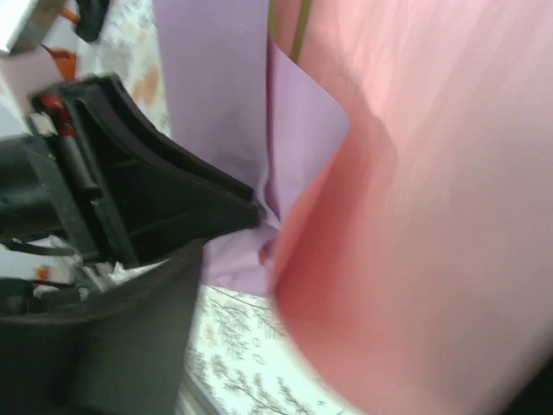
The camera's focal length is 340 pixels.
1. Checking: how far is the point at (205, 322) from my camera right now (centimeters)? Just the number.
28.6
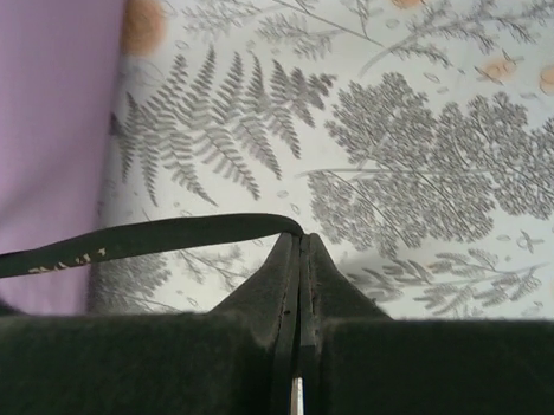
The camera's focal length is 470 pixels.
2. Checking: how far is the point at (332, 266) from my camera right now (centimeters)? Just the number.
11.0
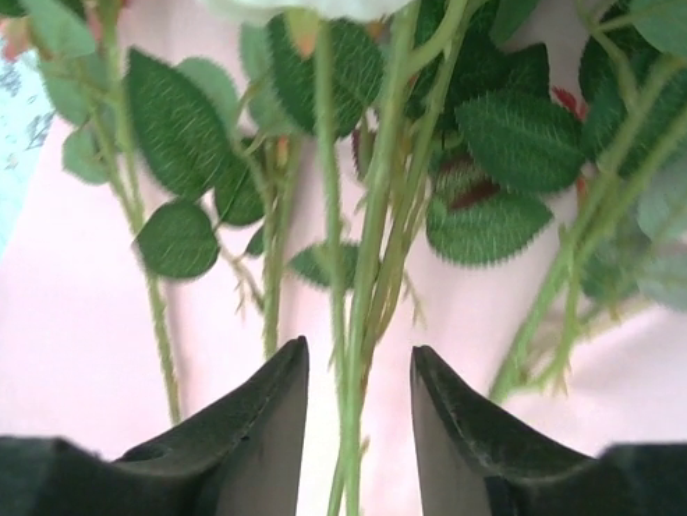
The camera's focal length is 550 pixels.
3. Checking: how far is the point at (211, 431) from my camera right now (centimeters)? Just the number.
8.4
